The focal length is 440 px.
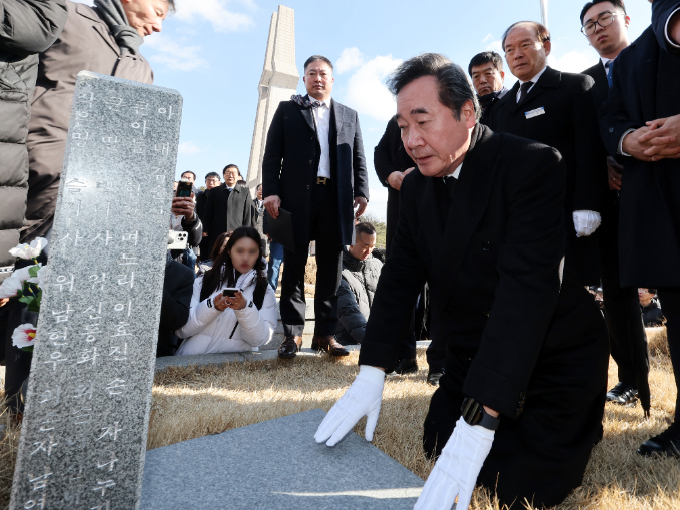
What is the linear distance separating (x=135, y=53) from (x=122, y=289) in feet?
5.55

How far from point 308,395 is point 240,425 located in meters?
0.69

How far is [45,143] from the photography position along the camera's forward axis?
6.99ft

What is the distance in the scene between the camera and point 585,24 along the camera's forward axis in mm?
3144

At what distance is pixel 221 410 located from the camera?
246 centimetres

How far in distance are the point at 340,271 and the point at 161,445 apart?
2.25 m

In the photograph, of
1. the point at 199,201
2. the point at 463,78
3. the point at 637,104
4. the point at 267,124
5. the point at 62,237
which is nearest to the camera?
the point at 62,237

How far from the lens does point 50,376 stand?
1380 millimetres

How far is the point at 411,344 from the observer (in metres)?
3.70

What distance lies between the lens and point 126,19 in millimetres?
2557

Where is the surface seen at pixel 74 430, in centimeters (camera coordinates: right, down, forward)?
(-85, 56, 140)

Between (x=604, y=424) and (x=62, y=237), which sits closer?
(x=62, y=237)

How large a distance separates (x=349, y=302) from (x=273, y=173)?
5.92 feet

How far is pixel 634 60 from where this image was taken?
89.3 inches

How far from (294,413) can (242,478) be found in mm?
744

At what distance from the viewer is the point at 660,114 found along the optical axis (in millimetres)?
2074

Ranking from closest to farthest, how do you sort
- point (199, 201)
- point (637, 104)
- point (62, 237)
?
point (62, 237)
point (637, 104)
point (199, 201)

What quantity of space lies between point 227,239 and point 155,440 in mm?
2492

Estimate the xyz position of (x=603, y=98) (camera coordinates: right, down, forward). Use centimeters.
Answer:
(185, -110, 310)

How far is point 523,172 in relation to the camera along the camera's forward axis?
5.96ft

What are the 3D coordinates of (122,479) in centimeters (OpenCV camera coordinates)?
(-73, 75, 147)

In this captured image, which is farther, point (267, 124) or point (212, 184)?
point (267, 124)

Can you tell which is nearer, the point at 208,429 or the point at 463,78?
the point at 463,78
